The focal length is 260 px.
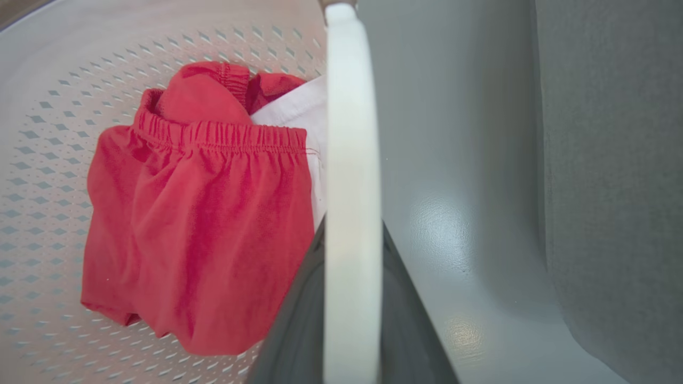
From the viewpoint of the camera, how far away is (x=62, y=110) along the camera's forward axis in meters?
0.19
